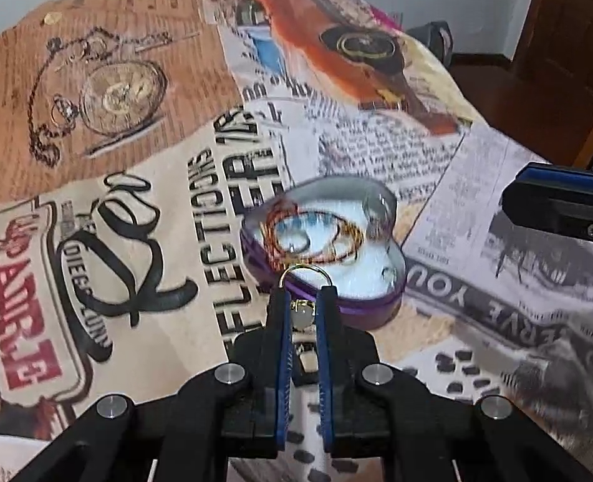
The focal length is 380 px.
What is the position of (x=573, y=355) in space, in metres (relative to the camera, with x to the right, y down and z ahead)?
(0.165, 0.074, 0.180)

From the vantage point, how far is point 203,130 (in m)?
0.404

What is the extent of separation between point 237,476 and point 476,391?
0.431ft

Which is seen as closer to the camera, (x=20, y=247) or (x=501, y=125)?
(x=20, y=247)

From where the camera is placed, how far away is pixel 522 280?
0.776ft

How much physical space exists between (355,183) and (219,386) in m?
0.201

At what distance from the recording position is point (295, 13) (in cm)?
64.7

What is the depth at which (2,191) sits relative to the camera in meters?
0.383

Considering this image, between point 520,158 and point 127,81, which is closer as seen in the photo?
point 520,158

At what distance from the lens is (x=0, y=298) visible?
0.677 feet

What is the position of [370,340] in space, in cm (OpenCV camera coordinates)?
(1.9, 2.6, 9.7)

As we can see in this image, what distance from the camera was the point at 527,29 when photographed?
1605 mm

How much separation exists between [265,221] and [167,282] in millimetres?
72

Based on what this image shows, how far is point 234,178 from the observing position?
0.924ft

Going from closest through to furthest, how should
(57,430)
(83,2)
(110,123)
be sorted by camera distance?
(57,430), (110,123), (83,2)

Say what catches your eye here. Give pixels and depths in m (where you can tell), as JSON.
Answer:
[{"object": "purple heart-shaped tin", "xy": [367, 303], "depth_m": 0.197}, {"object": "thin gold ring", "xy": [303, 267]}, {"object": "bedspread", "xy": [117, 188], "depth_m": 0.303}]

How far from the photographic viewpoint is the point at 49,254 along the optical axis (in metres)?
0.232

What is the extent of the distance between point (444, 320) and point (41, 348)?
250 millimetres
